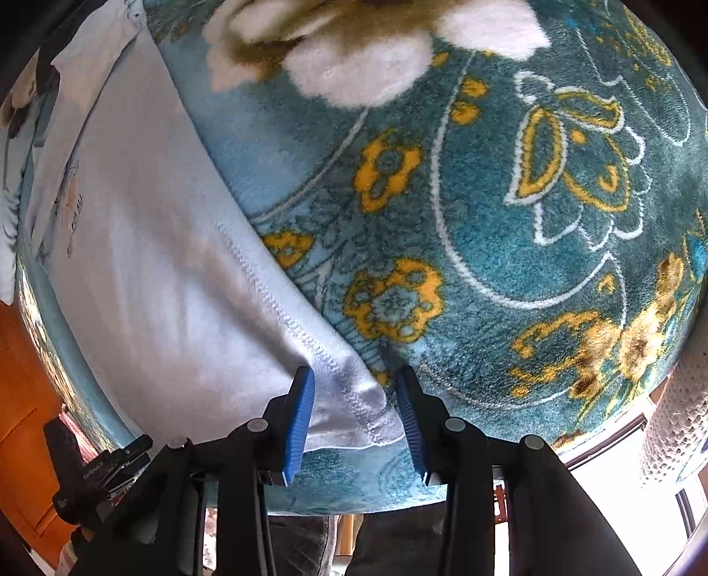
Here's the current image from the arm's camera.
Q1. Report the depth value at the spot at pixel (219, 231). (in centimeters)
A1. From the viewpoint of this photo, the spot at pixel (219, 231) is 10.0 centimeters away.

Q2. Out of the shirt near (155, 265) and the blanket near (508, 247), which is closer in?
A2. Between the blanket near (508, 247) and the shirt near (155, 265), the nearer to the camera turns out to be the blanket.

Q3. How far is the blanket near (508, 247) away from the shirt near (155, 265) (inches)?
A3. The estimated distance from the shirt near (155, 265) to the blanket near (508, 247) is 6.2 inches.

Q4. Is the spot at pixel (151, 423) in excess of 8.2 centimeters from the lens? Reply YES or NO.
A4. YES

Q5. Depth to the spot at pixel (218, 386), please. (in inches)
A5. Looking through the camera, the spot at pixel (218, 386) is about 5.1 inches away.

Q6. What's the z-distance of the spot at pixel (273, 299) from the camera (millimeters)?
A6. From the viewpoint of this photo, the spot at pixel (273, 299) is 107 millimeters away.

